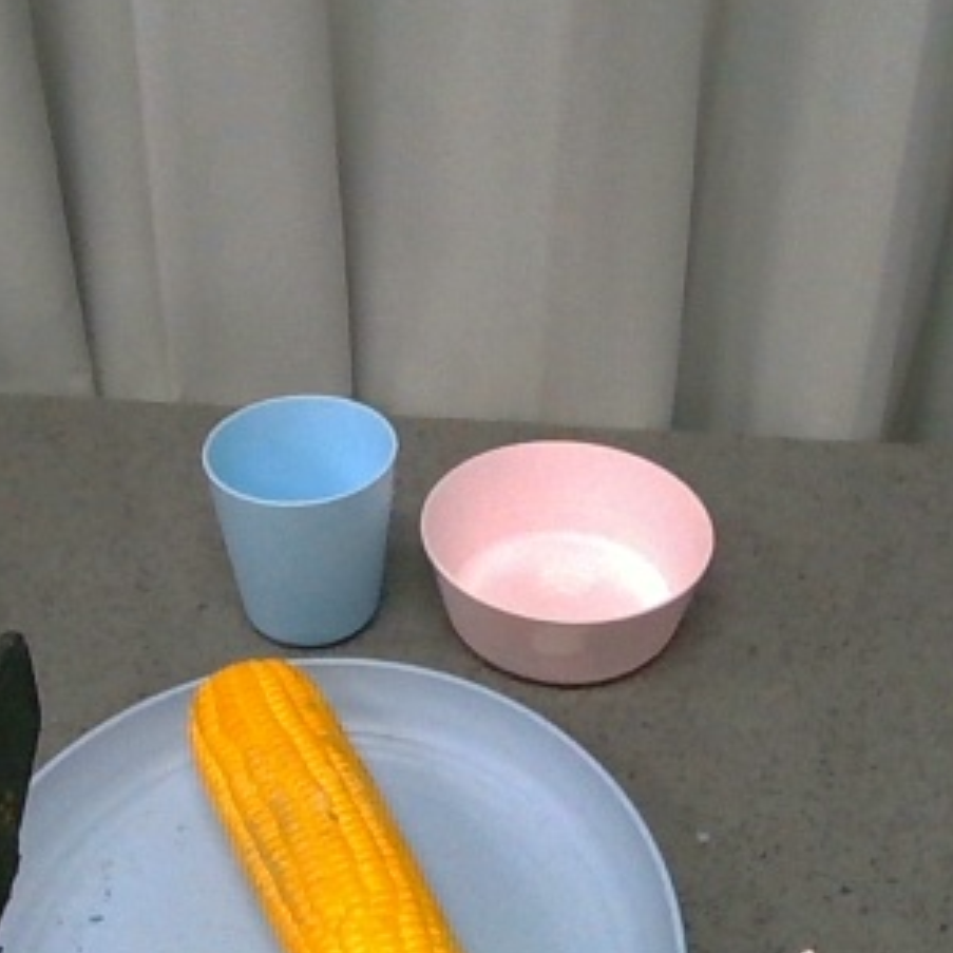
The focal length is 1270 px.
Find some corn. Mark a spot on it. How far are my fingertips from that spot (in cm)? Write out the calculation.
Where the fingertips would meet: pixel (525, 665), depth ≈ 10.0 cm
Corn: pixel (327, 865), depth ≈ 37.2 cm
Ahead = object depth - fingertip depth = 37.2 - 10.0 = 27.2 cm
Right of the fingertips ≈ -3.7 cm
Down from the fingertips ≈ 12.0 cm
Distance = √(ahead² + right² + down²) = √(27.2² + (-3.7)² + 12.0²) = 30.0 cm
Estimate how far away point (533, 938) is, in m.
0.397
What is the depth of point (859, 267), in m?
0.619
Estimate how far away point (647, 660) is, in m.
0.515
